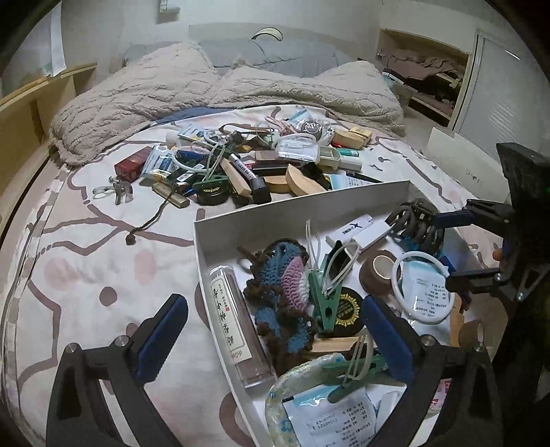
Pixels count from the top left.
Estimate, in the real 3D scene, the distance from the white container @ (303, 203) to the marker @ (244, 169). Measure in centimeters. The direct distance between the white container @ (303, 203) and the marker @ (244, 169) works out to 12.1 cm.
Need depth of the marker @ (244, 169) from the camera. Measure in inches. The camera is separated from the marker @ (244, 169) by 11.5 in.
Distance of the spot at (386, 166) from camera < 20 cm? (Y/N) N
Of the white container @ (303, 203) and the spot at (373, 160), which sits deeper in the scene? Between the white container @ (303, 203) and the spot at (373, 160), the one lying at greater depth is the spot at (373, 160).
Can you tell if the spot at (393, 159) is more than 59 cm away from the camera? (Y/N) N
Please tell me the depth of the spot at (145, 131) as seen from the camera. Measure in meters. The distance from the camera to the spot at (145, 131) is 0.427 m.
